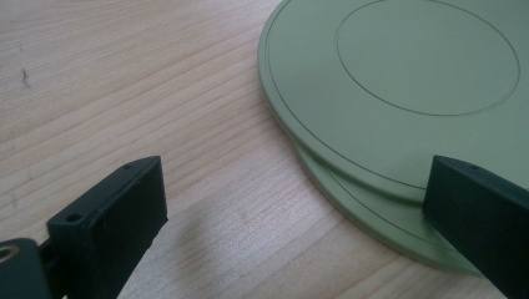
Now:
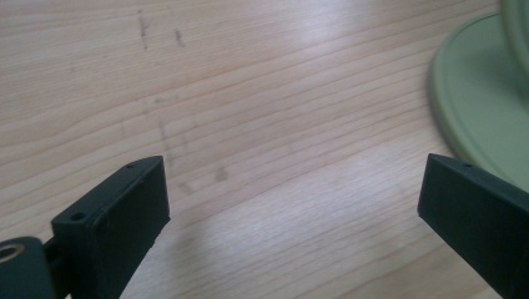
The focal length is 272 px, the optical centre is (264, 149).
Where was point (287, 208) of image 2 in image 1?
hidden
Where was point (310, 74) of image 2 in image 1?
[162, 98]
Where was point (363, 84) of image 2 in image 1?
[218, 100]
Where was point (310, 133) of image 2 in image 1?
hidden
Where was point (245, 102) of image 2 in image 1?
[89, 142]
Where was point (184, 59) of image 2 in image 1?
[28, 102]
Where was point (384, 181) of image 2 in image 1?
[229, 206]
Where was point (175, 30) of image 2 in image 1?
[22, 70]
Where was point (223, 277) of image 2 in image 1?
out of view
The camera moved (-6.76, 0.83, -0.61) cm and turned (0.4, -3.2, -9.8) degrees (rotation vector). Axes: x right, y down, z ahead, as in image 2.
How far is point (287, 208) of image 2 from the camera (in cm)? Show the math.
Match in image 1: hidden, so can't triangulate
Depth ~ 11.7 cm
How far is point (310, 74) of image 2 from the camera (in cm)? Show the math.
Match in image 1: (162, 98)
Lens distortion: small
With the camera's turn undone = (162, 98) rotated by (-0.4, 3.2, 9.8) degrees = (189, 86)
Shift in x = 189 - 310 = -121 px
Pixels from centre = 189 - 264 = -75 px
Depth = (focal length * move right - pixels from centre * move ahead) / shift = (272 * (-6.76) - (-75) * (-0.61)) / (-121) = (-1838.72 - 45.75) / (-121) = -1884.47 / (-121) = 15.6 cm
